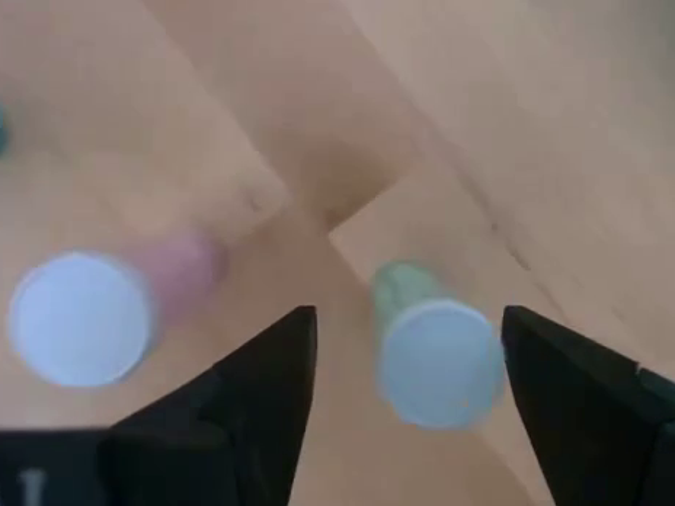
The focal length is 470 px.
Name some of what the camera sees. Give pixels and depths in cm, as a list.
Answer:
- greenish bottle (437, 365): 8.8 cm

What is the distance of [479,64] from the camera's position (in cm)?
13.8

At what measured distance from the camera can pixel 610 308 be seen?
0.147 meters

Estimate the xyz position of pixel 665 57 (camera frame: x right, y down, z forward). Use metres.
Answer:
(0.101, -0.060, 0.136)

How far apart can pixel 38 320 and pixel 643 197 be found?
0.163m

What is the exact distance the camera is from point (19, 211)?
0.490 ft

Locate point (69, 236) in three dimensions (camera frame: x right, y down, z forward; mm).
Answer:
(-82, -5, 150)

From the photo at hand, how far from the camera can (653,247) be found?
14.4 cm

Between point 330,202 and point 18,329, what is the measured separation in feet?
0.277

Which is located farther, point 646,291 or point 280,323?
point 646,291

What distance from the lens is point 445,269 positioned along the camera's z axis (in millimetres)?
147

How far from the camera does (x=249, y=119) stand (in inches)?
5.63

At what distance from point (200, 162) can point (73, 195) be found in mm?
40

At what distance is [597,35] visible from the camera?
0.136m

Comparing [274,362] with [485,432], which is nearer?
[274,362]

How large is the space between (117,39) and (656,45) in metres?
0.162

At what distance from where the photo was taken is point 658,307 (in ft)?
0.480
